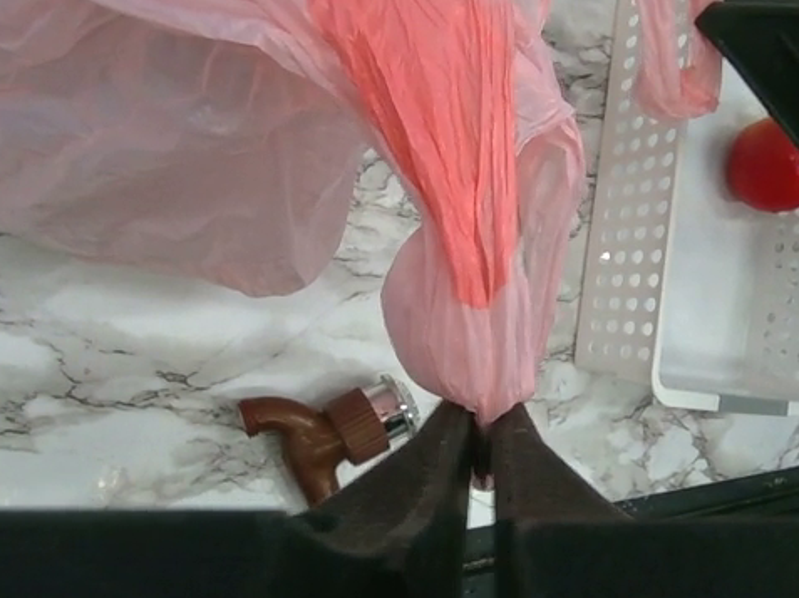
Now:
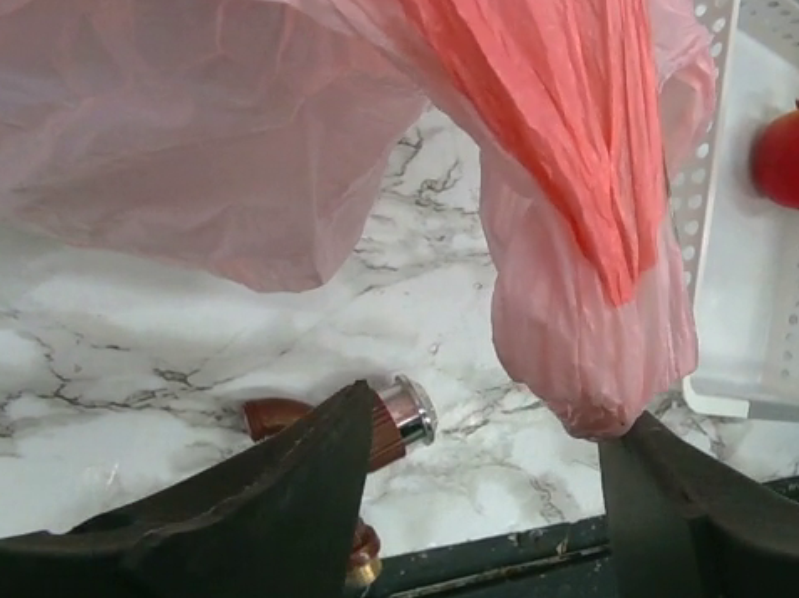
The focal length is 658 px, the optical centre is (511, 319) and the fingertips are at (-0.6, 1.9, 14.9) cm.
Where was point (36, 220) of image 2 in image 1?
[50, 233]
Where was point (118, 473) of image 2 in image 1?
[125, 466]
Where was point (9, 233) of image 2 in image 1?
[27, 248]
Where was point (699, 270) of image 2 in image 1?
[664, 272]
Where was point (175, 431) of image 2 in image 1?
[176, 428]
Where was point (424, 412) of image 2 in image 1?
[406, 408]
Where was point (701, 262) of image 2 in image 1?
[665, 264]
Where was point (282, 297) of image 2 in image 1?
[273, 301]
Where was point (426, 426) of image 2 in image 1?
[408, 421]
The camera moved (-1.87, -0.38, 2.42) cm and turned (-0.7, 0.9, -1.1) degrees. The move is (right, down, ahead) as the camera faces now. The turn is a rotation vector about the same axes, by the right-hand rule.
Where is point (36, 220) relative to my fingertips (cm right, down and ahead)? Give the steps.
Same point in image 1: (50, 233)
Lens distortion: small
Corrected for the turn = (50, 233) rotated by (0.7, -0.9, 1.1) degrees = (35, 215)
Parallax in y = 215 − 220 = -5 px, too small to triangulate
Depth by eye ≈ 23.8 cm
Right of the camera ≈ -17.5 cm
Down from the camera ≈ -3.6 cm
From the fingertips = (right, down, depth) − fingertips = (-17.5, -3.6, 23.8) − (-0.6, 1.9, 14.9) = (-16.9, -5.5, 8.9) cm
Would closing now pinch that exact spot? no
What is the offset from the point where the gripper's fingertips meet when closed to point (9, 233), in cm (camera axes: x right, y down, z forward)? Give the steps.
Same point in image 1: (27, 248)
Lens distortion: small
Corrected for the turn = (27, 248) rotated by (0.7, -0.9, 1.1) degrees = (12, 229)
Parallax in y = 229 − 233 = -4 px, too small to triangulate
Depth by eye ≈ 25.0 cm
Right of the camera ≈ -19.4 cm
Down from the camera ≈ -3.3 cm
From the fingertips = (right, down, depth) − fingertips = (-19.4, -3.3, 25.0) − (-0.6, 1.9, 14.9) = (-18.8, -5.2, 10.1) cm
Would closing now pinch that exact spot? no
